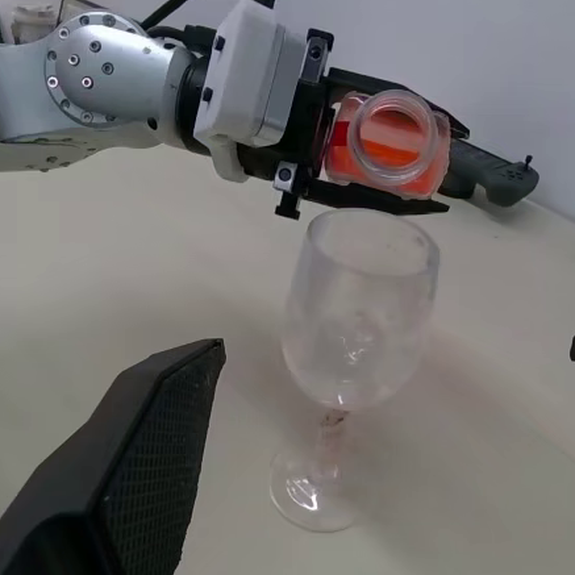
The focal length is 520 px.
> is the bottle seen at 390,141 thinner than 3.1 in across
(yes/no)
yes
